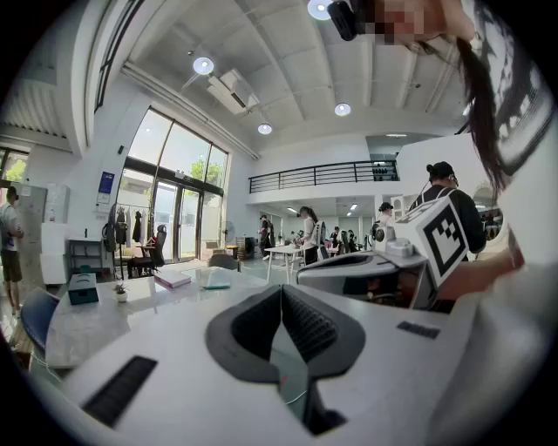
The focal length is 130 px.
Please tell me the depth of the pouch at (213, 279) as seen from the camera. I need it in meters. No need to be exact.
Around 0.78 m.
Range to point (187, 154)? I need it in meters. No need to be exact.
Around 3.50 m.
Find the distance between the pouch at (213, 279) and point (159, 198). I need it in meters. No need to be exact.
Around 3.65 m.
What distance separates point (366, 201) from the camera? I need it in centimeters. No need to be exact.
Around 461 cm.
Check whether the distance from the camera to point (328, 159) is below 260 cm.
Nope.
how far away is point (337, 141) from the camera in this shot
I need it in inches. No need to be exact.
Around 174 in.
